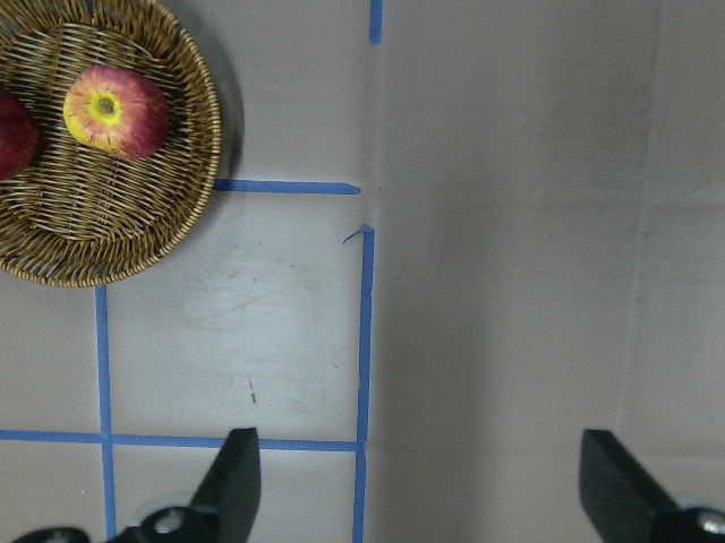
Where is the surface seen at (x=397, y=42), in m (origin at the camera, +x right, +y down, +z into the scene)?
(0.020, -0.186, 0.431)

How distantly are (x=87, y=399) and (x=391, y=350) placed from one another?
0.918 ft

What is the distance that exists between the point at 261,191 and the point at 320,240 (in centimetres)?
6.5

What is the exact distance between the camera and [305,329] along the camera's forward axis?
470 mm

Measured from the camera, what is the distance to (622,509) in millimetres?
112

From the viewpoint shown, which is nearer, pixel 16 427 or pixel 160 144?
pixel 160 144

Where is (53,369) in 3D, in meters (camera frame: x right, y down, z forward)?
(-0.287, 0.090, 0.476)

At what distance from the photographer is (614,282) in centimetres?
46.2

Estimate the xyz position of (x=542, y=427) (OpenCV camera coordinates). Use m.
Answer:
(0.156, 0.144, 0.485)

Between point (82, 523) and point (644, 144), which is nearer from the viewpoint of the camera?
point (644, 144)

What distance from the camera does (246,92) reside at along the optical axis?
0.438m

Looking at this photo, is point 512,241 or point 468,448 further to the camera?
point 468,448

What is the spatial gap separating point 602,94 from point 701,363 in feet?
0.839

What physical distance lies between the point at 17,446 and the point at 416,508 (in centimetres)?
37.6

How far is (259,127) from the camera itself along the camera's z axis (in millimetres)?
443

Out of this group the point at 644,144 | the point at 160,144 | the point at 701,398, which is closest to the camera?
the point at 160,144

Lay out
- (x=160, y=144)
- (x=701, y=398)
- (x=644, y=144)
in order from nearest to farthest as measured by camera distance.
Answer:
(x=160, y=144)
(x=644, y=144)
(x=701, y=398)

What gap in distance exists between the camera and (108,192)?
444 millimetres

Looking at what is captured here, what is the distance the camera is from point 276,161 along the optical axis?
0.448 metres

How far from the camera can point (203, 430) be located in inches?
19.12

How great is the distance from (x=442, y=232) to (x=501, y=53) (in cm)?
15.3

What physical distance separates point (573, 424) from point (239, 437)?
42.6 cm

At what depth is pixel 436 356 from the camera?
474mm
